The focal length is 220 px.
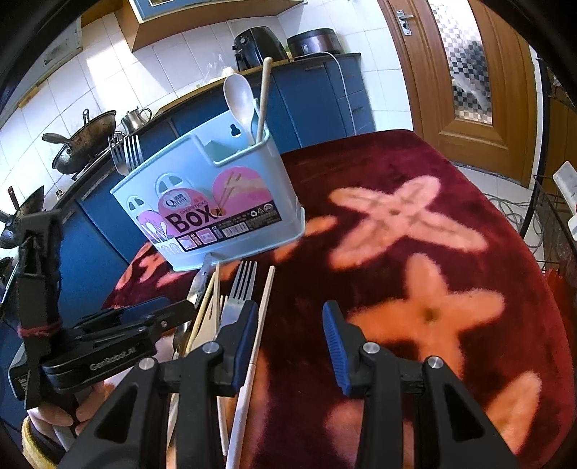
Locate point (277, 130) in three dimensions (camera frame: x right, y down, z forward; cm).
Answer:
(-5.0, -49.6, 81.6)

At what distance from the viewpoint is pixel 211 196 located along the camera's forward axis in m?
0.188

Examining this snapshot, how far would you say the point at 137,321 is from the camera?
0.414ft

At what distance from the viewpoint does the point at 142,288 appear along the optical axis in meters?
0.266

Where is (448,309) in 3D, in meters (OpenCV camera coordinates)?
(0.101, 0.038, 0.111)

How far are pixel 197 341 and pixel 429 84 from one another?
152.6cm

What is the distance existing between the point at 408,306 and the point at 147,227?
266 millimetres

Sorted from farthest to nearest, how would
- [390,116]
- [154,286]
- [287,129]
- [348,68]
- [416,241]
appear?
[390,116], [348,68], [287,129], [154,286], [416,241]

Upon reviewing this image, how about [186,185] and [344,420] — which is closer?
[344,420]

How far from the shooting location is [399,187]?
0.741 ft

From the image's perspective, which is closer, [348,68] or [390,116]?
[348,68]

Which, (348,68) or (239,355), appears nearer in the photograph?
(239,355)

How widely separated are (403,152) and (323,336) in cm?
29.6

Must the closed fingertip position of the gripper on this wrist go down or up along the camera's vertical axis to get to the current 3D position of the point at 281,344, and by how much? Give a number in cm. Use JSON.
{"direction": "down", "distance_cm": 2.8}

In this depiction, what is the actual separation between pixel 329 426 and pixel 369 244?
0.143 metres

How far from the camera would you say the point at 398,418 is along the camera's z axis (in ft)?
0.141

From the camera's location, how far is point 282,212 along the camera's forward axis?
0.209 metres

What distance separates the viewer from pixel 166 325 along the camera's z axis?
14.7 centimetres

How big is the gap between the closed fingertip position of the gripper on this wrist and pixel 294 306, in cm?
3.2

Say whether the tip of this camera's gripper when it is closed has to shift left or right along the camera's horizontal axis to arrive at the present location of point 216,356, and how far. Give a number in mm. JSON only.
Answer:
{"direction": "left", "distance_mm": 28}

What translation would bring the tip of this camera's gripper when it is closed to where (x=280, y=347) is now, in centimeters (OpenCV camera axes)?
(-0.7, 3.0, 1.0)

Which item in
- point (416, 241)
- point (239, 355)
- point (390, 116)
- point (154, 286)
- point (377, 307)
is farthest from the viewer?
point (390, 116)

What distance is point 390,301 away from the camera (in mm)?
134

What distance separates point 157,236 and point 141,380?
209 mm

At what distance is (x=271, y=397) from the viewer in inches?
4.55

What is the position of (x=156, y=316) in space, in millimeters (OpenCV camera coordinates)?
(-104, 52, 146)

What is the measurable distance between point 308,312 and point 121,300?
0.954 feet
